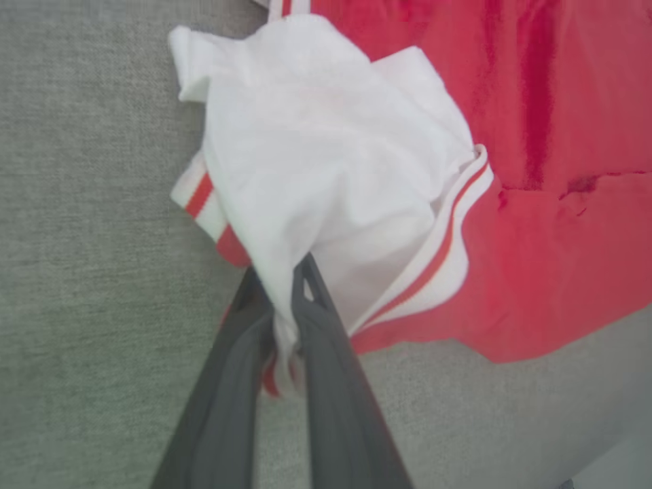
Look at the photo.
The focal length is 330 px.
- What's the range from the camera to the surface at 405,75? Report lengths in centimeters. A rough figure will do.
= 14
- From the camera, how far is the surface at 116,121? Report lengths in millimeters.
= 112
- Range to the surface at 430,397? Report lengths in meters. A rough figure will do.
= 0.17
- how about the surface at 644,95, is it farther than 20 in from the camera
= no
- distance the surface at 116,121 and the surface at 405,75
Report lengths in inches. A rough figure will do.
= 4
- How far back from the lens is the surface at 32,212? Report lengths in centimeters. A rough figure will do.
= 10
